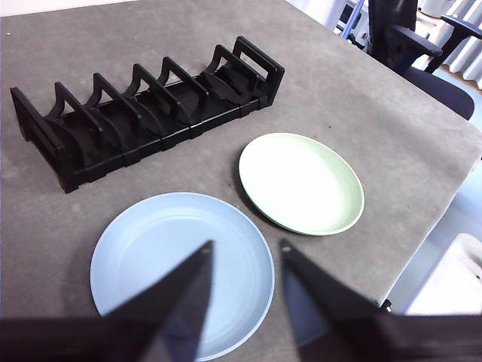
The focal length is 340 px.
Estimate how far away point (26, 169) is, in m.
0.433
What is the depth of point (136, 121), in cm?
45.1
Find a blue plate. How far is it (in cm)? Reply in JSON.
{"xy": [158, 245], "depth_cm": 40.9}
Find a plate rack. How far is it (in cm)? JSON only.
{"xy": [147, 105], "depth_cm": 52.8}
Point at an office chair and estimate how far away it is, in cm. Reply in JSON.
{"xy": [407, 41], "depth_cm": 133.3}
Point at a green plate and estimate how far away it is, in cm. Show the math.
Position in the image: (301, 183)
Endpoints: (244, 147), (356, 222)
Apparent span = sqrt((356 - 244)**2 + (222 - 147)**2) = 135 px
Actual span ~ 20.1 cm
Depth = focal length * actual span / apparent span = 340 * 20.1 / 135 = 50.6 cm
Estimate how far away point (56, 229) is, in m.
0.394
